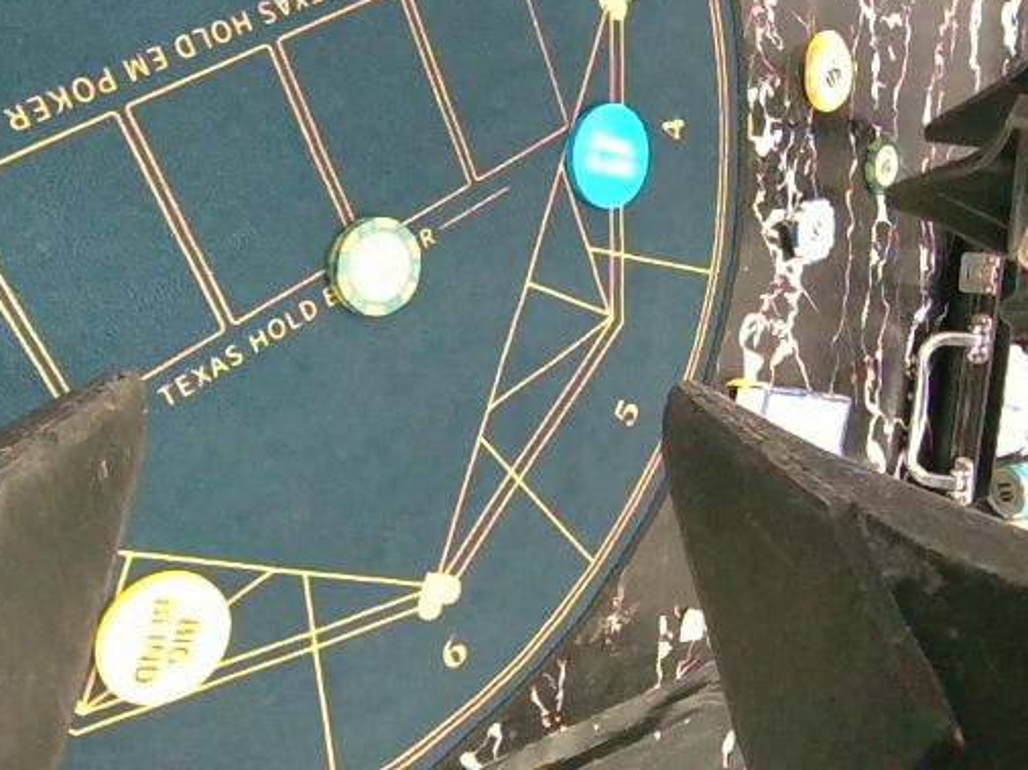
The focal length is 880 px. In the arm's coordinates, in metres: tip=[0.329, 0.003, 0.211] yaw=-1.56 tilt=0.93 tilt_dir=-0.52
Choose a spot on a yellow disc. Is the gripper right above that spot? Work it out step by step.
Yellow disc: at (163, 636)
Where the gripper would land: (100, 290)
Offset right in the picture ≈ 0.018 m
Offset up in the picture ≈ -0.131 m
Picture right, in the arm's axes = (cos(yaw), sin(yaw)) = (cos(-1.56), sin(-1.56)) = (0.011, -1.000)
Picture up, in the arm's axes = (-sin(yaw), cos(yaw)) = (1.000, 0.011)
Move = offset right × picture right + offset up × picture up = 0.018 × (0.011, -1.000) + (-0.131) × (1.000, 0.011) = (-0.131, -0.019) m
Target = tip + move = (0.329, 0.003) + (-0.131, -0.019) = (0.198, -0.016) m
Distance to move = √((-0.131)² + (-0.019)²) = 0.132 m
Lined up (within 0.02 m)? 0.132 ≥ 0.02, so no
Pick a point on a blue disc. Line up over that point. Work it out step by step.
Blue disc: at (610, 155)
Where the gripper would land: (100, 290)
Offset right in the picture ≈ 0.239 m
Offset up in the picture ≈ 0.051 m
Picture right, in the arm's axes = (cos(yaw), sin(yaw)) = (cos(-1.56), sin(-1.56)) = (0.011, -1.000)
Picture up, in the arm's axes = (-sin(yaw), cos(yaw)) = (1.000, 0.011)
Move = offset right × picture right + offset up × picture up = 0.239 × (0.011, -1.000) + 0.051 × (1.000, 0.011) = (0.054, -0.238) m
Target = tip + move = (0.329, 0.003) + (0.054, -0.238) = (0.383, -0.235) m
Distance to move = √(0.054² + (-0.238)²) = 0.244 m
Lined up before moving (within 0.02 m)? 0.244 ≥ 0.02, so no
